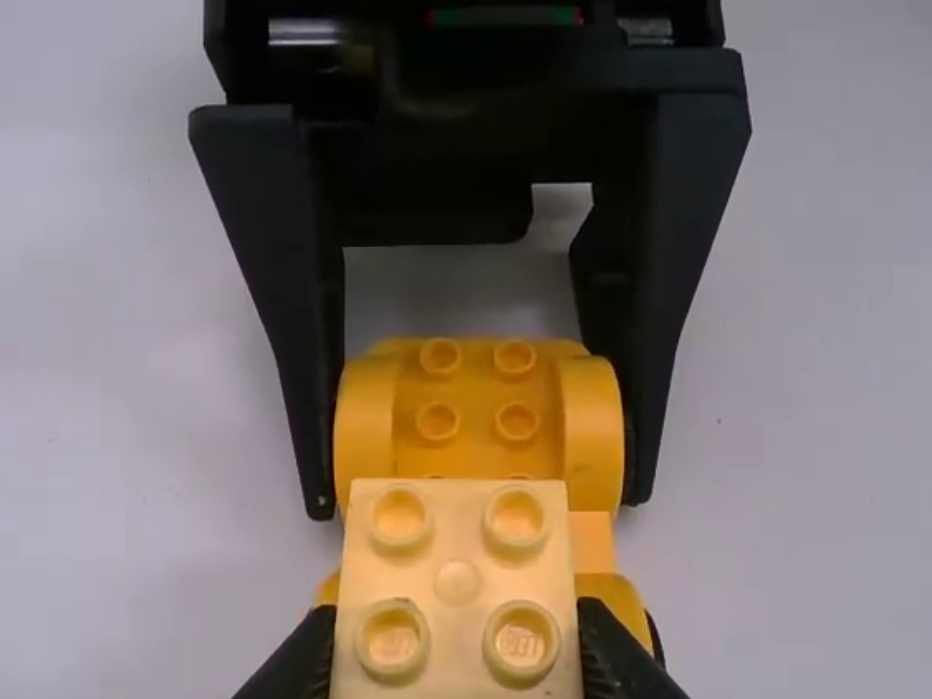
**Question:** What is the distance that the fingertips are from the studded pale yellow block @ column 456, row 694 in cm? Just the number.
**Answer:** 1.3

